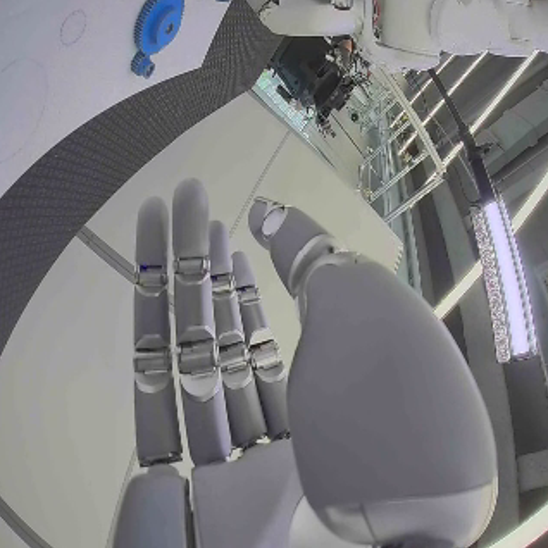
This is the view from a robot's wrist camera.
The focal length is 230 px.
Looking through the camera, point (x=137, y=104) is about 26.9 cm away.
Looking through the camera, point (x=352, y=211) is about 157.1 cm away.
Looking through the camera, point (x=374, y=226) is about 162.5 cm away.
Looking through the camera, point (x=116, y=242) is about 108.6 cm away.
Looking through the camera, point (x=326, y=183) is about 151.2 cm away.
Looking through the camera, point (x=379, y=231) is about 164.1 cm away.
